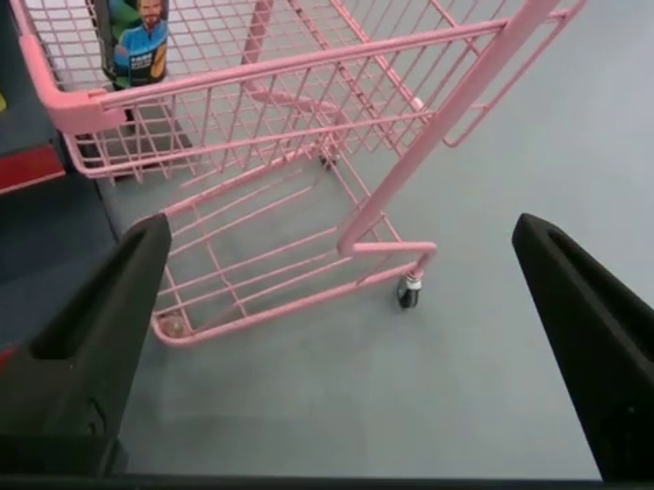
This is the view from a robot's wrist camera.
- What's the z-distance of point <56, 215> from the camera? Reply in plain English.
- Estimated at 35.2 inches.
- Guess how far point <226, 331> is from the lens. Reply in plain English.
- Its depth is about 34.6 inches.
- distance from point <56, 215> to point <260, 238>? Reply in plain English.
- ~17.1 inches
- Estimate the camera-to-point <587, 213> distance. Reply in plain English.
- It's 53.9 inches away.
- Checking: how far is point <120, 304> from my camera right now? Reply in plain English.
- About 3.5 inches from the camera.
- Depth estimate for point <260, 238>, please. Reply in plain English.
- That's 42.0 inches.
